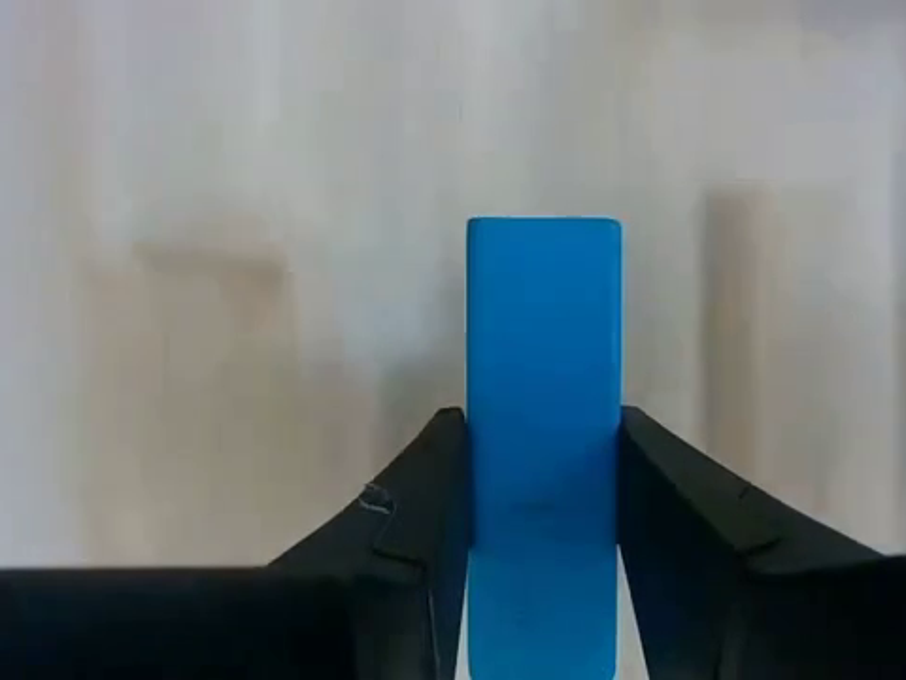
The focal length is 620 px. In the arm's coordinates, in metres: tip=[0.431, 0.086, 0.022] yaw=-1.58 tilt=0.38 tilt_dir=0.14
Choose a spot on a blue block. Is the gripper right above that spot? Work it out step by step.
Blue block: at (540, 359)
Spot straight below the gripper: (550, 438)
Error right in the picture ≈ -0.002 m
Error up in the picture ≈ 0.014 m
Picture right, in the arm's axes = (cos(yaw), sin(yaw)) = (cos(-1.58), sin(-1.58)) = (-0.009, -1.000)
Picture up, in the arm's axes = (-sin(yaw), cos(yaw)) = (1.000, -0.009)
Move = error right × picture right + error up × picture up = -0.002 × (-0.009, -1.000) + 0.014 × (1.000, -0.009) = (0.014, 0.002) m
Goal = tip + move = (0.431, 0.086) + (0.014, 0.002) = (0.445, 0.088) m
Distance to move = √(0.014² + 0.002²) = 0.014 m
Lined up (within 0.02 m)? 0.014 < 0.02, so yes
